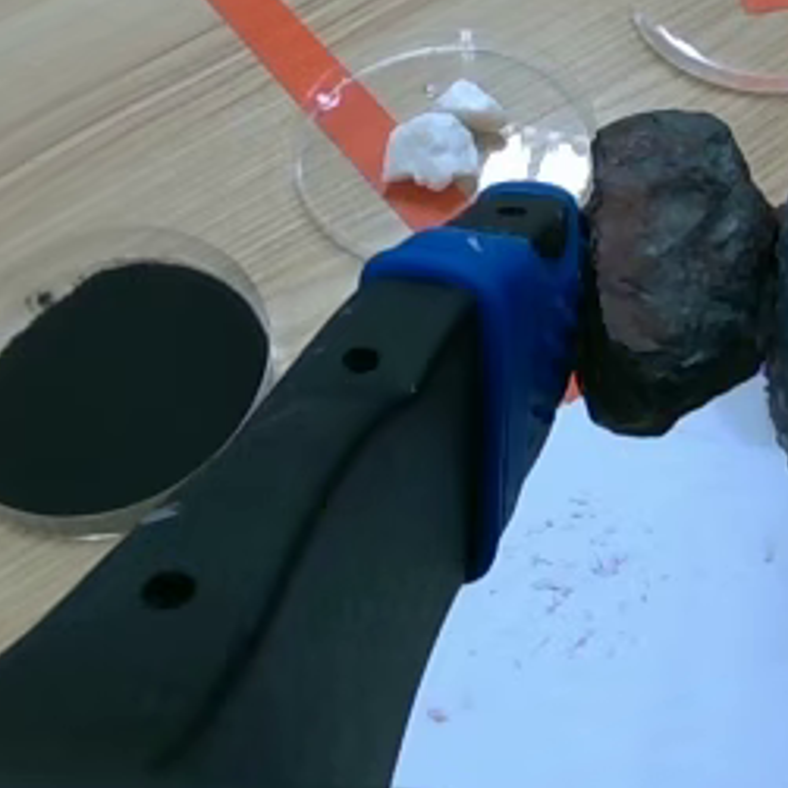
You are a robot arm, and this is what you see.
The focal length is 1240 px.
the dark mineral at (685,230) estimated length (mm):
38
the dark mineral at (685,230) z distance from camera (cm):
14.4
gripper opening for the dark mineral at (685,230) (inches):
0.9
